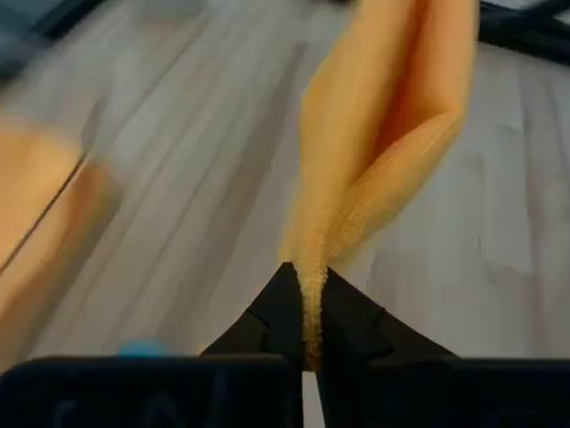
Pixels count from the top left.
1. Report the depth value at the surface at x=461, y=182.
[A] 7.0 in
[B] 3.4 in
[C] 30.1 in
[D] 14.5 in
D
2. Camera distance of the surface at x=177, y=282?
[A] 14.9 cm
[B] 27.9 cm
B
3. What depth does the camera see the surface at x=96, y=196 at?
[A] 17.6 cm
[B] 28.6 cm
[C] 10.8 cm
B
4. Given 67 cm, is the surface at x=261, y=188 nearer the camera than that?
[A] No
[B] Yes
B
